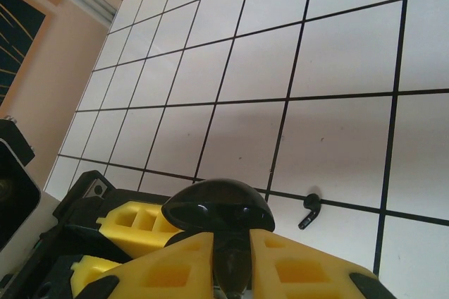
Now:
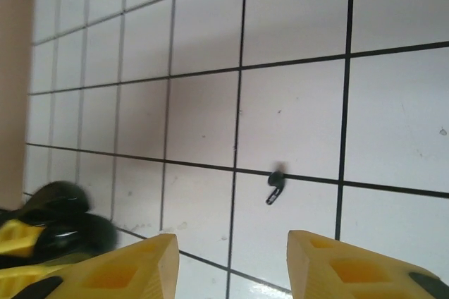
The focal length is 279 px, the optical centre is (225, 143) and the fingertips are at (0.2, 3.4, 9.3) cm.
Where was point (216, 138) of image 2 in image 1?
[252, 161]
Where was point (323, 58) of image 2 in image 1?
[371, 95]
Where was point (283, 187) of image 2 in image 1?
[318, 212]
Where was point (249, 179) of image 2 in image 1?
[283, 202]
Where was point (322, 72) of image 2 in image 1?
[368, 106]
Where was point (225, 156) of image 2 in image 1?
[260, 178]
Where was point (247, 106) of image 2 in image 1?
[289, 133]
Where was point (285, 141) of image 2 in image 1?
[325, 167]
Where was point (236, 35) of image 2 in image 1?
[287, 71]
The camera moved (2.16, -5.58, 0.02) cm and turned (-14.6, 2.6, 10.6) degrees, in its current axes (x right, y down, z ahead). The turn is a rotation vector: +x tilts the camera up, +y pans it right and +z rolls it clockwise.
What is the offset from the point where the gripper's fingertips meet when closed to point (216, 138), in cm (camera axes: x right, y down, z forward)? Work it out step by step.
Same point in image 1: (252, 161)
Lens distortion: small
Corrected for the turn = (252, 161) rotated by (14.6, -2.6, -10.6) degrees = (236, 85)
Parallax in y = 85 − 138 = -53 px
Pixels from centre = 85 − 143 = -58 px
Depth = (focal length × move down − pixels from centre × move ahead) / parallax = (279 × (-5.58) − (-58) × 0.02) / (-53) = (-1556.82 − (-1.16)) / (-53) = -1555.66 / (-53) = 29.4 cm
Right of the camera = (x − centre x) × depth / focal length = (216 − 225) × 29.4 / 279 = -0.9 cm
Down from the camera = (y − centre y) × depth / focal length = (138 − 143) × 29.4 / 279 = -0.5 cm
From the fingertips = (right, down, depth) − fingertips = (-0.9, -0.5, 29.4) − (0.2, 3.4, 9.3) = (-1.1, -3.9, 20.1) cm
Would the fingertips close on that exact spot? no
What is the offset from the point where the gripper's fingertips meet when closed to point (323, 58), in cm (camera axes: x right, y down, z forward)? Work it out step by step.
Same point in image 1: (371, 95)
Lens distortion: small
Corrected for the turn = (371, 95) rotated by (14.6, -2.6, -10.6) degrees = (349, -9)
Parallax in y = -9 − 58 = -67 px
Pixels from centre = -9 − 143 = -152 px
Depth = (focal length × move down − pixels from centre × move ahead) / parallax = (279 × (-5.58) − (-152) × 0.02) / (-67) = (-1556.82 − (-3.04)) / (-67) = -1553.78 / (-67) = 23.2 cm
Right of the camera = (x − centre x) × depth / focal length = (323 − 225) × 23.2 / 279 = 8.1 cm
Down from the camera = (y − centre y) × depth / focal length = (58 − 143) × 23.2 / 279 = -7.1 cm
From the fingertips = (right, down, depth) − fingertips = (8.1, -7.1, 23.2) − (0.2, 3.4, 9.3) = (7.9, -10.5, 13.9) cm
Would the fingertips close on that exact spot? no
